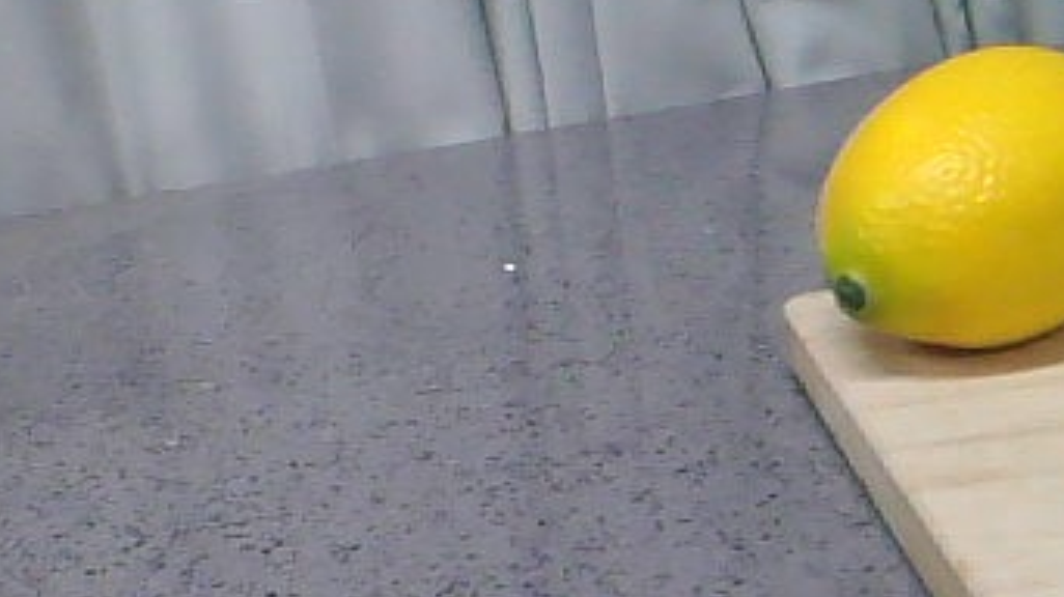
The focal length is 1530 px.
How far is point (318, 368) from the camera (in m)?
0.483
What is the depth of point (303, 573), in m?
0.358
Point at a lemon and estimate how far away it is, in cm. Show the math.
Location: (994, 197)
Edges: (992, 48), (992, 346)
Size in the image = 346 − 48 = 298 px
True size ≈ 7.0 cm
Depth = focal length × true size ÷ size in the image = 1530 × 7.0 ÷ 298 = 35.9 cm
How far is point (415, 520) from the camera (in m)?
0.373
